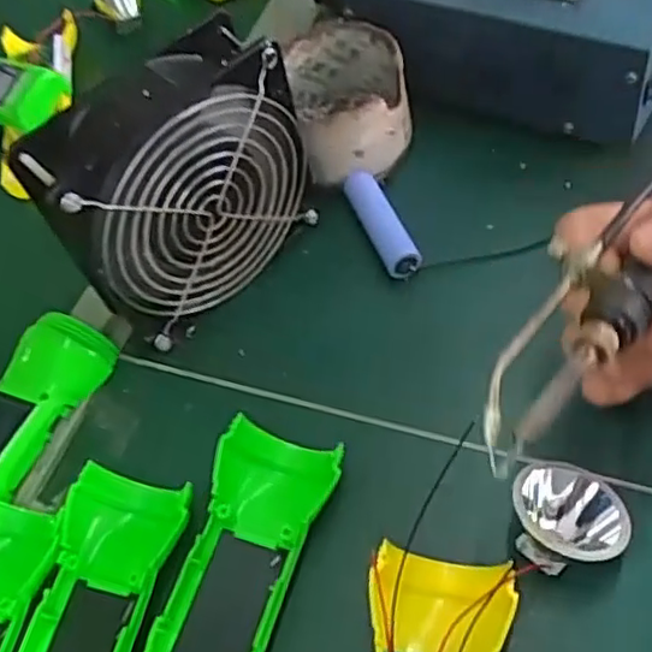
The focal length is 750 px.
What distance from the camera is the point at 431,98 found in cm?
43.8

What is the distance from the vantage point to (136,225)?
32.0cm

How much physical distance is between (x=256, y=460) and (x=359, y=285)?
10.7 centimetres

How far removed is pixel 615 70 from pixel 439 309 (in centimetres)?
14.5

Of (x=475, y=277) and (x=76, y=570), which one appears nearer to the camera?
(x=76, y=570)

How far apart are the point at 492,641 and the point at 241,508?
0.371 feet

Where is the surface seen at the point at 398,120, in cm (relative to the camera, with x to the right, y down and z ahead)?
(3.9, -11.1, 40.3)

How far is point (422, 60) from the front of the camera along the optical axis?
423 mm

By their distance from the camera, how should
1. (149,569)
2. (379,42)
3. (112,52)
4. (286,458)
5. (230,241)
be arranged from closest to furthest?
(149,569), (286,458), (230,241), (379,42), (112,52)

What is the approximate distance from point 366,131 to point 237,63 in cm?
10.0

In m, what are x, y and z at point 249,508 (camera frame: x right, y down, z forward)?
(-0.032, 0.077, 0.316)

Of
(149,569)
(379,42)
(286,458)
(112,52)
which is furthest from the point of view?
(112,52)

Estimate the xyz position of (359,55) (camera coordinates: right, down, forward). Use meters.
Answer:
(0.019, -0.156, 0.432)

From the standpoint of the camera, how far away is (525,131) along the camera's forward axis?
1.388 ft

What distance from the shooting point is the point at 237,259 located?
37.9 centimetres

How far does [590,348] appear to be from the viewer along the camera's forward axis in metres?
0.235

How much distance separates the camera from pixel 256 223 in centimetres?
37.4

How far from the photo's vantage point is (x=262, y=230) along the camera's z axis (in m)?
0.380

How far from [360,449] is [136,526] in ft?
0.337

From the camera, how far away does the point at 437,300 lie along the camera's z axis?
37.7cm

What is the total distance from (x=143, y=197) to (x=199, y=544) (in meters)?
0.144

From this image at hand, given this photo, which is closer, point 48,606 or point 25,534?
point 48,606

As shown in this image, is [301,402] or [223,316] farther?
[223,316]
